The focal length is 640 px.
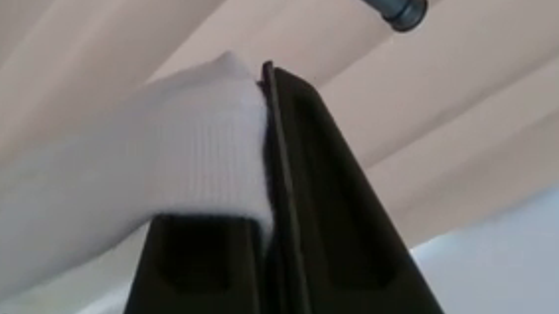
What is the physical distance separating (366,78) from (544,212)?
39.7 centimetres

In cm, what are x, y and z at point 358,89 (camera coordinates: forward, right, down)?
(83.6, 9.8, -8.8)

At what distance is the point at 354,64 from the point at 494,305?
1.613ft

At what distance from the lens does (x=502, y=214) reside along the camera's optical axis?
106.1 centimetres

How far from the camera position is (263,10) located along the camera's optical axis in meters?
0.72

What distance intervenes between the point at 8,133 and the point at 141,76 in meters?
0.25

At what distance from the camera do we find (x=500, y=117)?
887mm

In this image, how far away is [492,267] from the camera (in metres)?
1.07

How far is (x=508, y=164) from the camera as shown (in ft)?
3.20

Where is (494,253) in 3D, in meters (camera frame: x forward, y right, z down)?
(1.069, 0.336, 0.151)

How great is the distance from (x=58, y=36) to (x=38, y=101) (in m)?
0.14

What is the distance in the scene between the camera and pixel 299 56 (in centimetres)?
77.6

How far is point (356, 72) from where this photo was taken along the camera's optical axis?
2.647 ft

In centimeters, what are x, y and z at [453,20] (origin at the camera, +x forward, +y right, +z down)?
(73.9, 19.3, -15.5)

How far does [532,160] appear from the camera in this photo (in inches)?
37.97

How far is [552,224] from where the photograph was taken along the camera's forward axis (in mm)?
1013

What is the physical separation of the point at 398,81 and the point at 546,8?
0.609 feet
